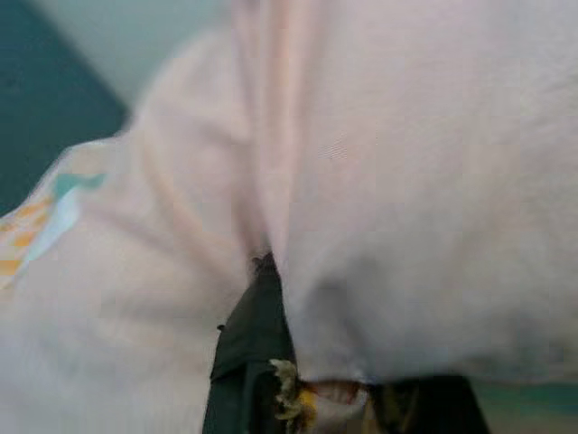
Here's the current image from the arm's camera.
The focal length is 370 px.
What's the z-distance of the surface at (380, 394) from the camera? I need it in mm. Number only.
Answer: 67
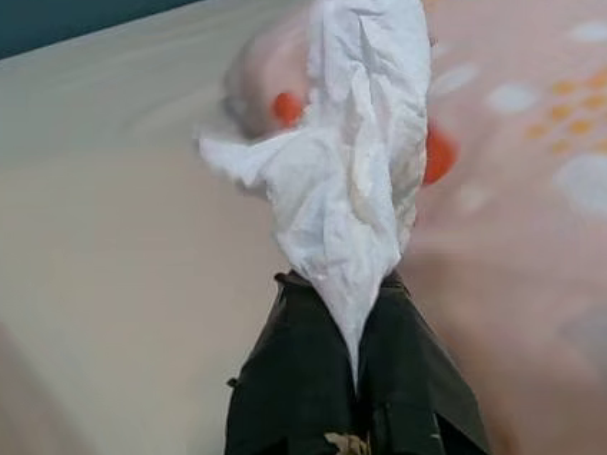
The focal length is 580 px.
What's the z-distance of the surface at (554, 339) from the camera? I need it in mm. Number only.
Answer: 165
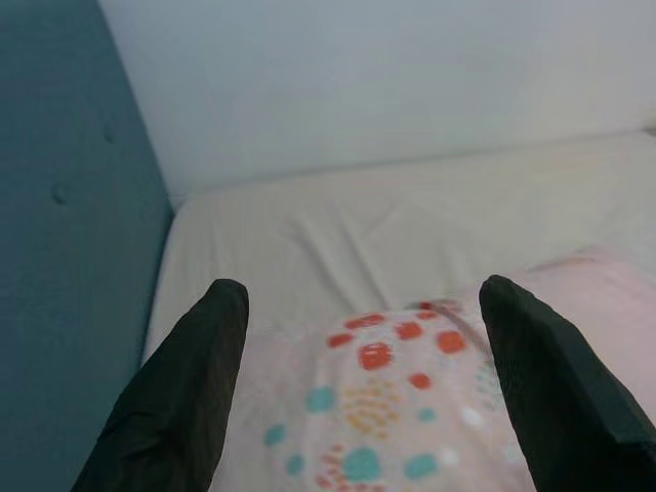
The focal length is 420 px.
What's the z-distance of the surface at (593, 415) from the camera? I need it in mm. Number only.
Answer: 63
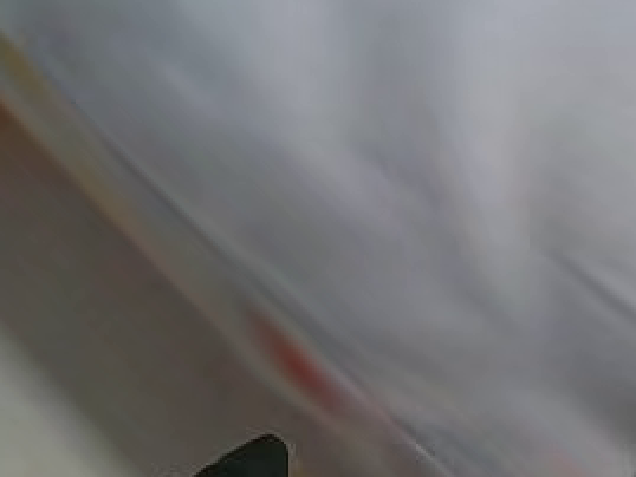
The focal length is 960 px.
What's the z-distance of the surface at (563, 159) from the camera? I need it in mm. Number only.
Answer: 107
